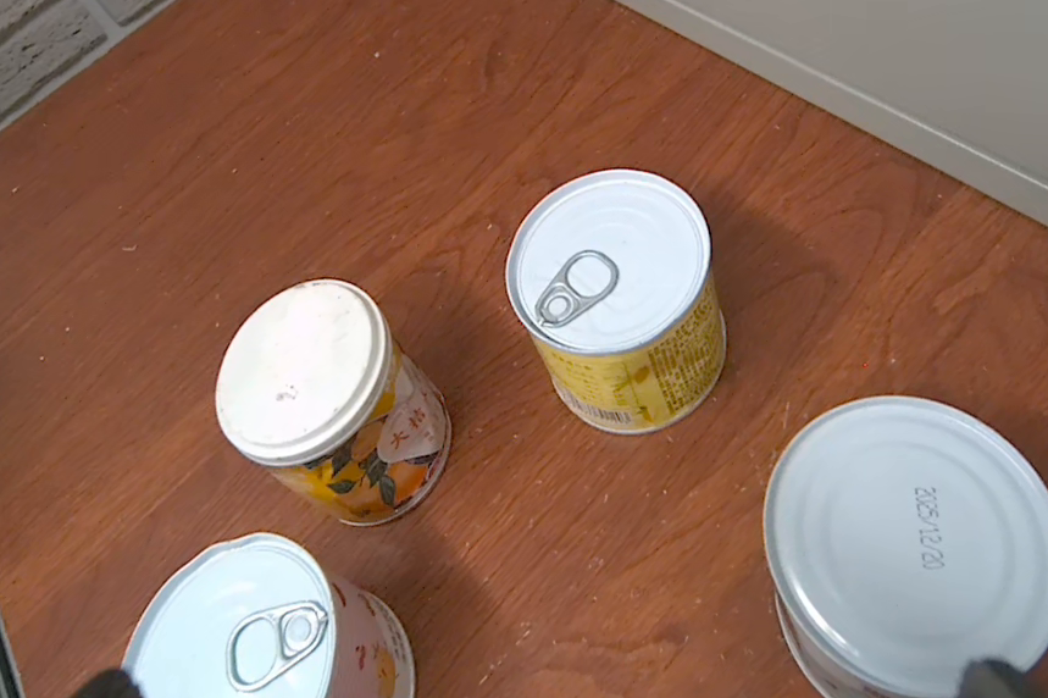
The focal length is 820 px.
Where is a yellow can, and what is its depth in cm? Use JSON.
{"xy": [608, 261], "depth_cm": 29.9}
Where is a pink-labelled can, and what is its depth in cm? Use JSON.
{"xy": [273, 668], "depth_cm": 24.9}
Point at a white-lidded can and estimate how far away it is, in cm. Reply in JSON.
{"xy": [916, 536], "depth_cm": 22.0}
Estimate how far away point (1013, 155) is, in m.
0.316
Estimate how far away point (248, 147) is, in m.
0.491
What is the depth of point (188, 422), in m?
0.390
